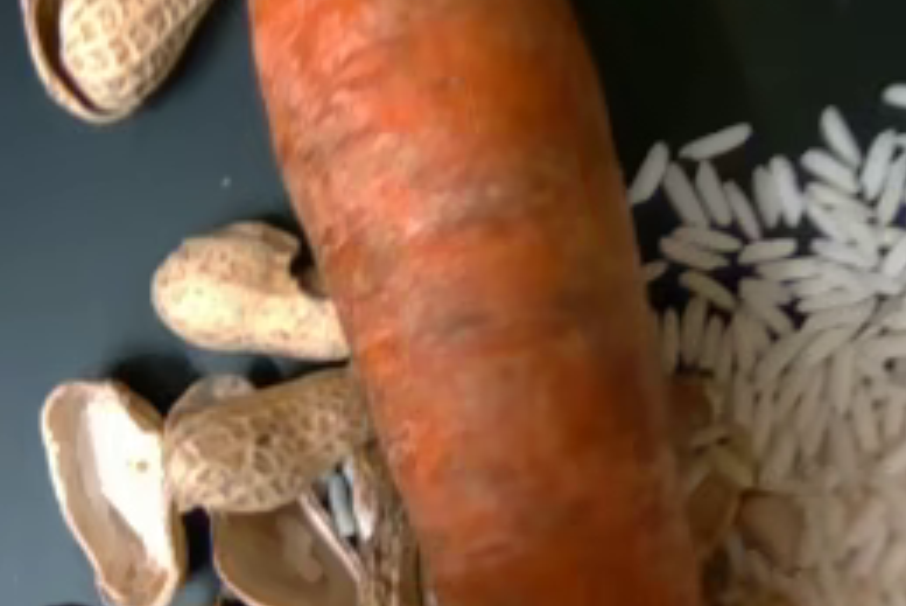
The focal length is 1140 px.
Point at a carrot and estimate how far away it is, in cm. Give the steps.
Pixel: (425, 64)
Endpoints: (412, 503), (667, 418)
Apparent span = √((667 - 412)² + (503 - 418)²) = 269 px
Physical span ≈ 2.2 cm
Depth = focal length · physical span / apparent span = 1140 · 2.2 / 269 = 9.3 cm
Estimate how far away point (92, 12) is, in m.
0.11
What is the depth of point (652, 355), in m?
0.10
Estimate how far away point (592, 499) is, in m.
0.09
